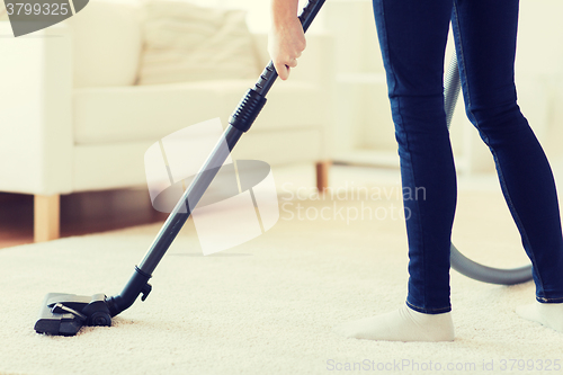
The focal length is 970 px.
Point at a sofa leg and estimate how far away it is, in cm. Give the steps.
Position in the image: (46, 217)
Edges: (45, 240), (47, 196)
Apparent span = √((47 - 45)² + (240 - 196)²) = 44 px
Physical span ≈ 14.2 cm
Depth = focal length × physical span / apparent span = 970 × 14.2 / 44 = 313.0 cm
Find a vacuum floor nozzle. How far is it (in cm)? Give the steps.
Position in the image: (71, 313)
Edges: (37, 320), (108, 309)
Apparent span = √((108 - 37)² + (320 - 309)²) = 72 px
Physical span ≈ 16.9 cm
Depth = focal length × physical span / apparent span = 970 × 16.9 / 72 = 227.7 cm
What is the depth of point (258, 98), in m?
2.279
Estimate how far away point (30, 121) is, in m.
3.129
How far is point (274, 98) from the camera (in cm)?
384.8
